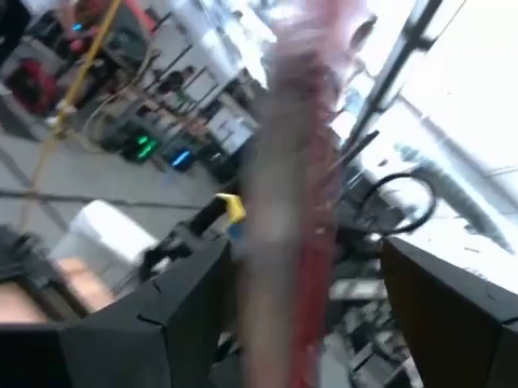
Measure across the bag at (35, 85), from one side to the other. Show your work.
Physical span ≈ 40.7 cm
Edges: (19, 102), (48, 73)
Span in the image = √((48 − 19)² + (102 − 73)²) = 41 px
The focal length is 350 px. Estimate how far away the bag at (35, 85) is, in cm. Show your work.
Depth = focal length × physical span ÷ span in the image = 350 × 40.7 ÷ 41 = 347.4 cm
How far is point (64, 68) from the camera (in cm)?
393.4
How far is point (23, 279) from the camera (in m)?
0.549
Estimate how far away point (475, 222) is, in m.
3.778
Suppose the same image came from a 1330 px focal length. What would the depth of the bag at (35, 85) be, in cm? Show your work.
Depth = focal length × physical span ÷ span in the image = 1330 × 40.7 ÷ 41 = 1320.3 cm
